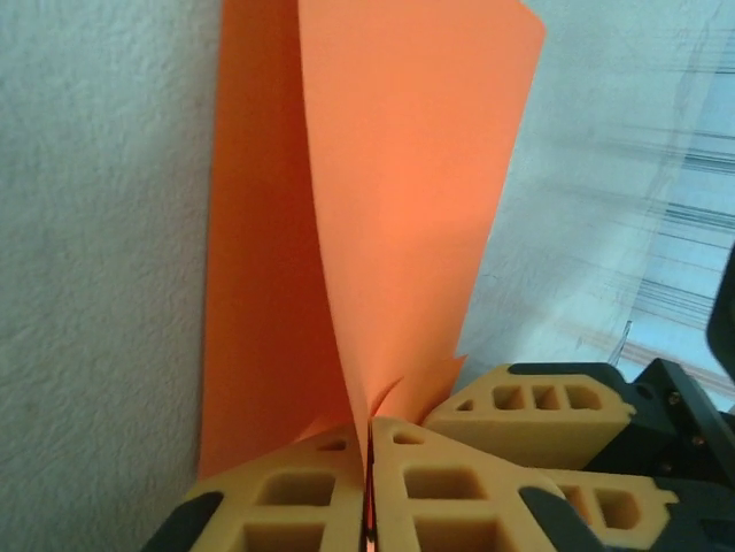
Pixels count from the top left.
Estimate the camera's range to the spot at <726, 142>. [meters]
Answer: I'd estimate 0.549 meters.
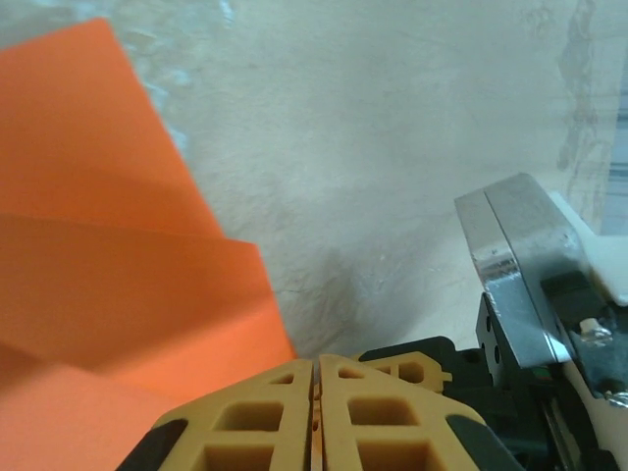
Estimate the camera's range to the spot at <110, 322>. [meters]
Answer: I'd estimate 0.098 meters.
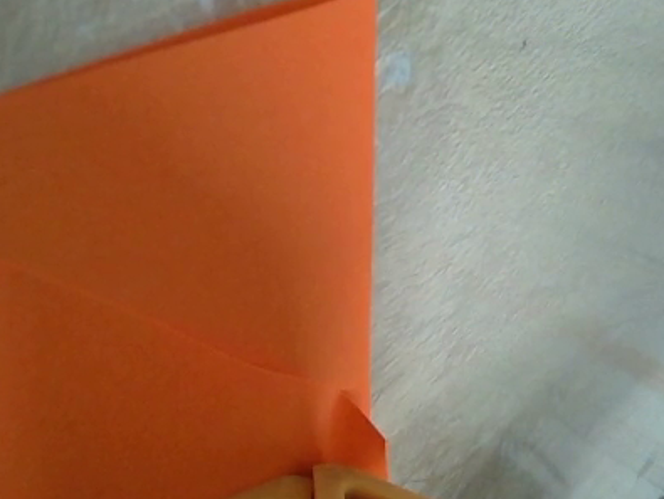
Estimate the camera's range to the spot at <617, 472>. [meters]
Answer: I'd estimate 0.271 meters.
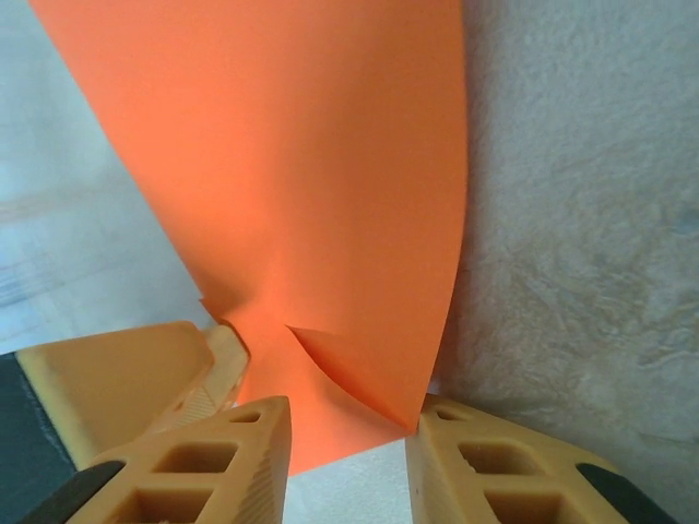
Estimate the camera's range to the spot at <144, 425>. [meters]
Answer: I'd estimate 0.099 meters.
